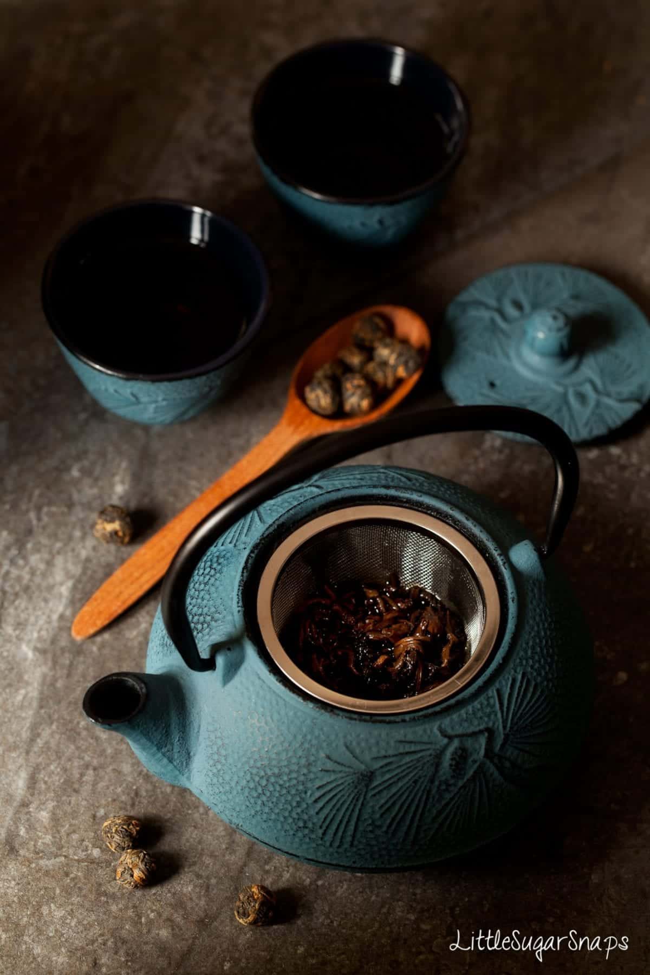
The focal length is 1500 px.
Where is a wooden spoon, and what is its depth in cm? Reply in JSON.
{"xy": [251, 466], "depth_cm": 55.7}
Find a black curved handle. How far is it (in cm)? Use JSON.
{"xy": [349, 450], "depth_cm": 39.3}
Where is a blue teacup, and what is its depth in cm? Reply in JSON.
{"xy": [155, 307], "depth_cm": 57.3}
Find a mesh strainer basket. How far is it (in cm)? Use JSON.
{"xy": [374, 564], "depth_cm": 48.3}
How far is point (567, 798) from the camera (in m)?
0.502
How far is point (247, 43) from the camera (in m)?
0.712
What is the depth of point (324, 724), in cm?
42.9
